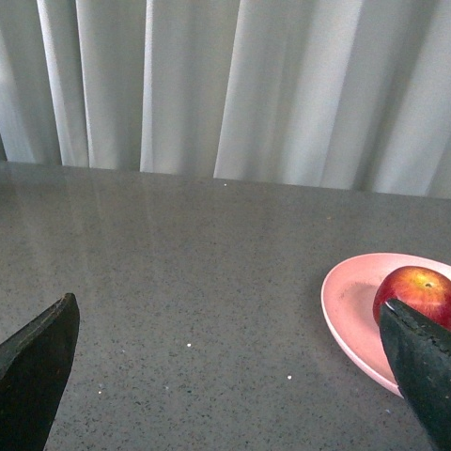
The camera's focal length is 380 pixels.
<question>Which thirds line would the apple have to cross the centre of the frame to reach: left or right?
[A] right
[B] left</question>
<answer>B</answer>
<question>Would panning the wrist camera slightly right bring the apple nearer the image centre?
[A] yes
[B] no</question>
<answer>A</answer>
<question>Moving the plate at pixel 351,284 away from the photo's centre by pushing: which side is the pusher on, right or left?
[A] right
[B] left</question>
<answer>B</answer>
